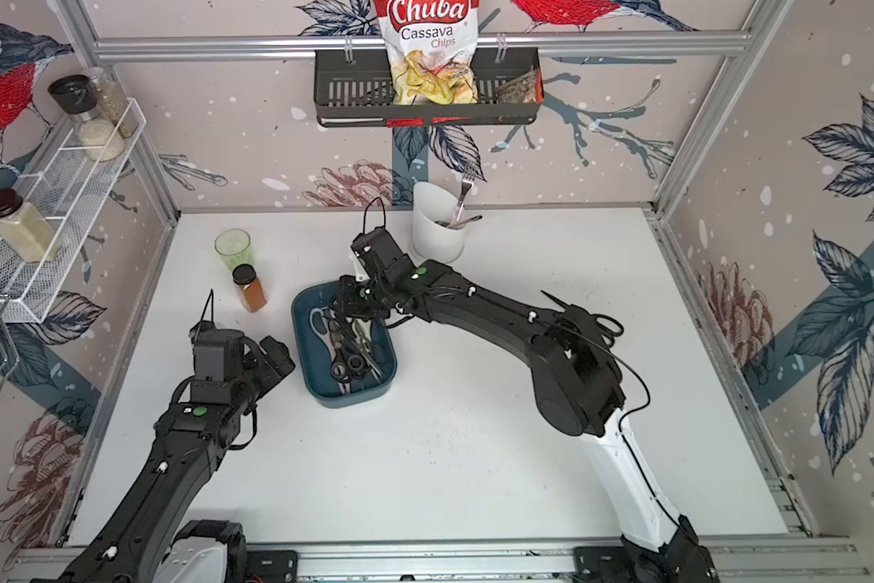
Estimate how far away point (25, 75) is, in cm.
81.3
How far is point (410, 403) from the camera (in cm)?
92.3
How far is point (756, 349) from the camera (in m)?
0.97
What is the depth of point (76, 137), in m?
0.85
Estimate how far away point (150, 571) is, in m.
0.46
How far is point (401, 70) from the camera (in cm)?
89.7
